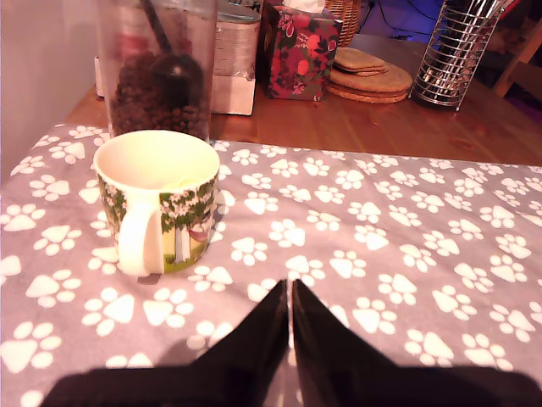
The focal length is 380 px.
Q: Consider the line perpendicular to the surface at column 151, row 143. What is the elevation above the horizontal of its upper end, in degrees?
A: 9 degrees
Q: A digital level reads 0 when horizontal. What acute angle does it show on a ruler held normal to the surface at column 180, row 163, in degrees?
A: 4 degrees
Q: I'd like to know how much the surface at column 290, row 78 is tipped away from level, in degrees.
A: 87 degrees
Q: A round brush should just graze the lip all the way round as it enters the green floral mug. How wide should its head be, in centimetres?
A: 7.8 centimeters
